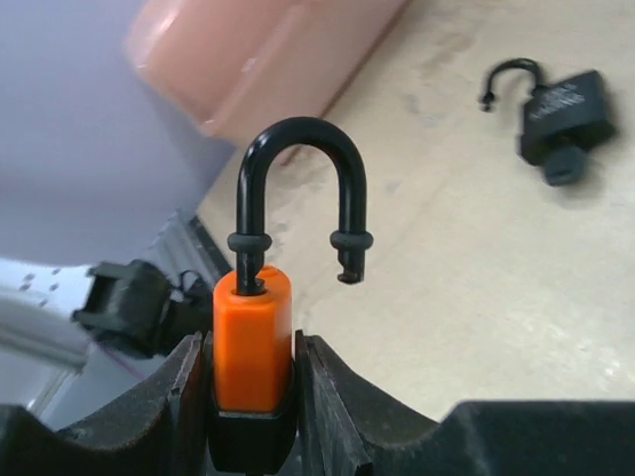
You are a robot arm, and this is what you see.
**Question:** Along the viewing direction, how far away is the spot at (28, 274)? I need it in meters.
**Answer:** Maybe 0.470 m.

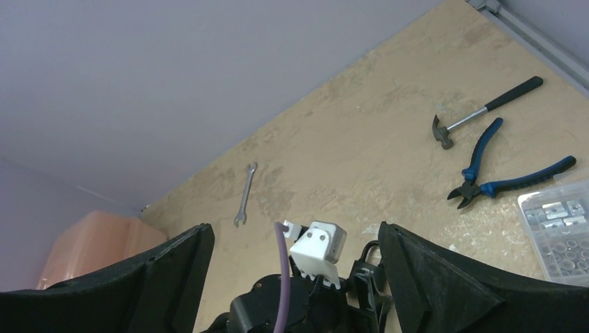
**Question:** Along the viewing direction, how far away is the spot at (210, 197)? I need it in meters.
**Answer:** Maybe 0.830 m.

